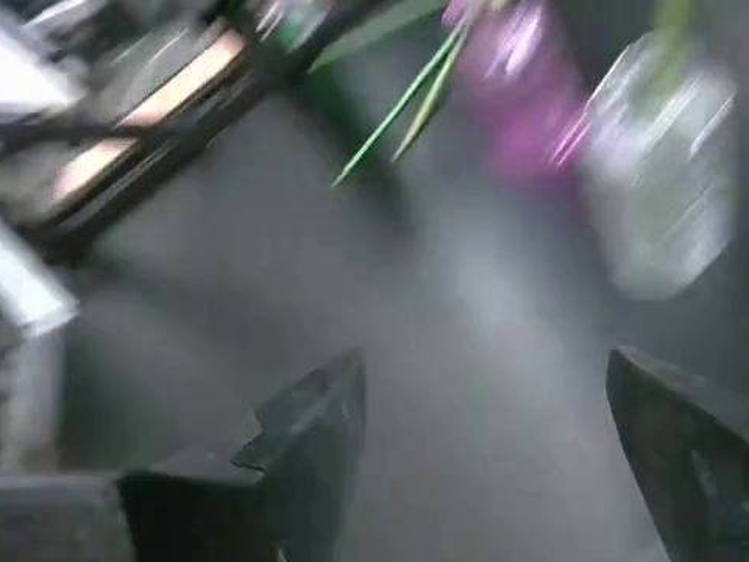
<question>How far should the end effector advance along its axis to be level with the purple vase? A rough figure will do.</question>
<answer>9 inches</answer>
<question>can u tell if the purple vase is left or right of gripper</question>
<answer>right</answer>
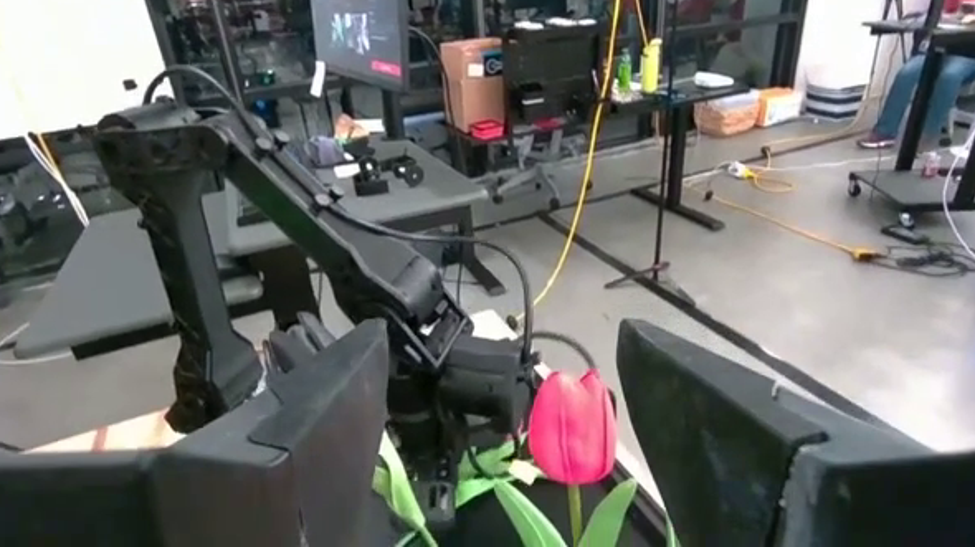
<question>How far should the end effector advance along its axis to be level with the red tulip? A rough figure will do.</question>
<answer>3 inches</answer>
<question>can u tell if the red tulip is left or right of gripper</question>
<answer>right</answer>
